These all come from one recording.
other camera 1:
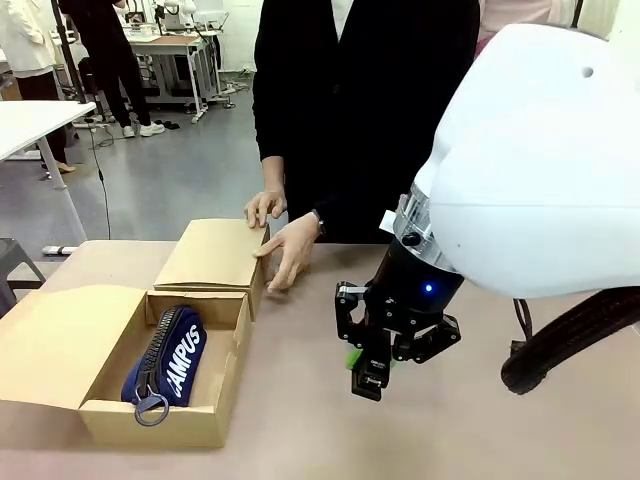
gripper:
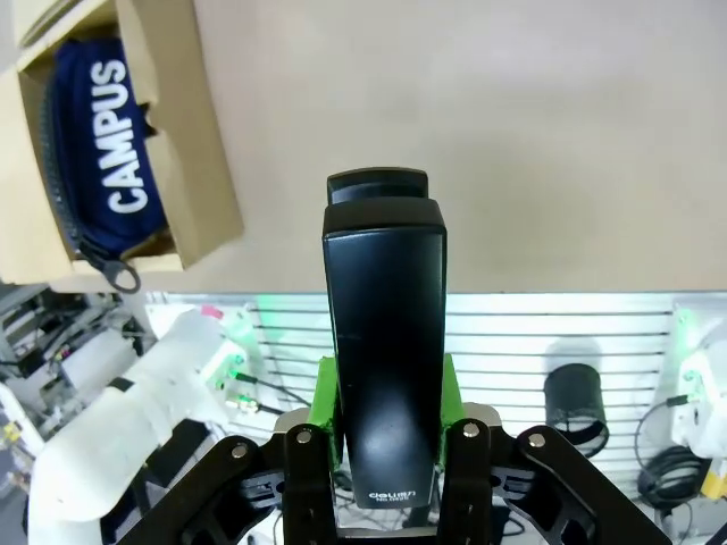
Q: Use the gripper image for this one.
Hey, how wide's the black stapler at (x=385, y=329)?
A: That'd be about 0.027 metres.
